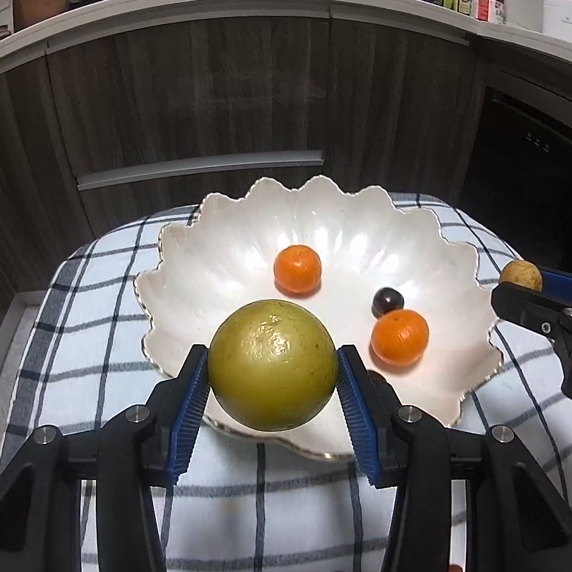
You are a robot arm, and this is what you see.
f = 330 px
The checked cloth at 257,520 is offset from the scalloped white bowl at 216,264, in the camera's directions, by 43 millimetres to the right, 164 millimetres down and 144 millimetres back.
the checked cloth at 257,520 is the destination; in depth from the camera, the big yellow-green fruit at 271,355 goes farther
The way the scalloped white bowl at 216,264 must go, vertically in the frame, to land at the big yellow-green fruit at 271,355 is down.
